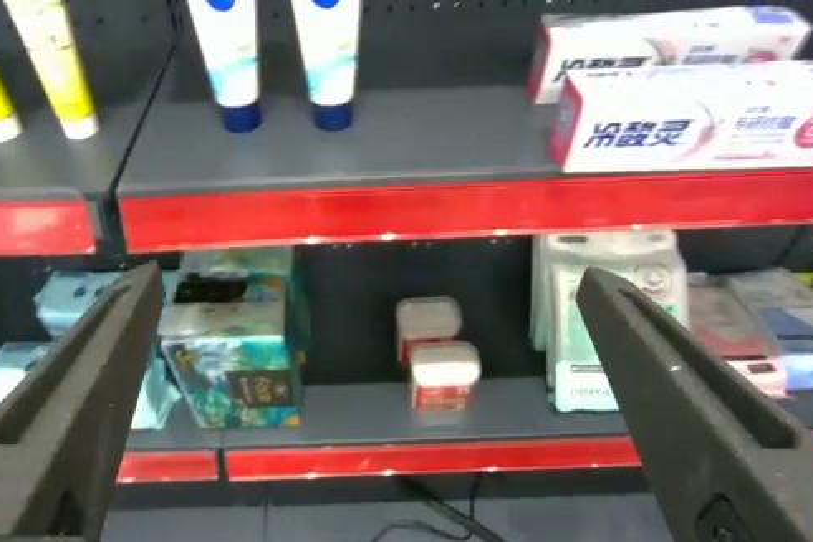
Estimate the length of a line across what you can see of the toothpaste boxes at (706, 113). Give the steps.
Real size ≈ 7.1 cm
Opposite edges: (705, 65), (709, 169)
Size in pixels = √((709 - 705)² + (169 - 65)²) = 104 px
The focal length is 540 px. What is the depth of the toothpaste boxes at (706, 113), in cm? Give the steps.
Distance = focal length × real size / size in pixels = 540 × 7.1 / 104 = 36.9 cm
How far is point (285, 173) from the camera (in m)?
0.397
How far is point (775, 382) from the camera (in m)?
0.692
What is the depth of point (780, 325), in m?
0.732
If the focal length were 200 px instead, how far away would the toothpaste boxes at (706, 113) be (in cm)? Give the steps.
Distance = focal length × real size / size in pixels = 200 × 7.1 / 104 = 13.7 cm
